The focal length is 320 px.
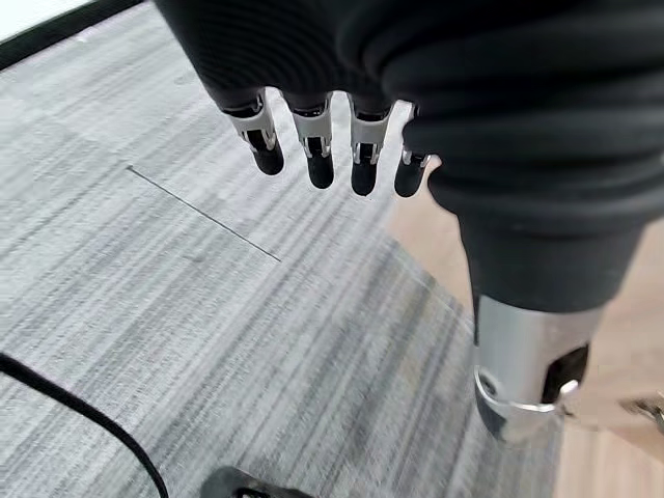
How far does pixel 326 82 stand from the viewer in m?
0.077

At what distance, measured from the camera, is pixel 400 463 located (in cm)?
43.0

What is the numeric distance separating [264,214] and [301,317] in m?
0.197

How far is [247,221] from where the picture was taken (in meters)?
0.549

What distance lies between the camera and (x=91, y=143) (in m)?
0.563

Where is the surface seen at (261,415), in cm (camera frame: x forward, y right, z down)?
(42.5, -10.0, 19.4)

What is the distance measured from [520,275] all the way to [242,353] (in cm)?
44.0

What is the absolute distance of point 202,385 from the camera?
42.8cm

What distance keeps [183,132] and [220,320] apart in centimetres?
37.9

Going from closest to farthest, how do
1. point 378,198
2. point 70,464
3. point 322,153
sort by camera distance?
point 322,153 < point 70,464 < point 378,198

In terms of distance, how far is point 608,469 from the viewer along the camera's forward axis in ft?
1.385

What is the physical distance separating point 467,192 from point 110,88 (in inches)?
31.61

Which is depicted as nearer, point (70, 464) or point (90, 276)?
point (70, 464)

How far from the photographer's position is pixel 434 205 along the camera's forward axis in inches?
17.28

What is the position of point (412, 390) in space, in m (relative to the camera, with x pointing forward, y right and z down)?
(0.474, 0.108, 0.180)

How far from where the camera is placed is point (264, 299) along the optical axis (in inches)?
19.42

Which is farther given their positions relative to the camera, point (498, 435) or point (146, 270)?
point (146, 270)
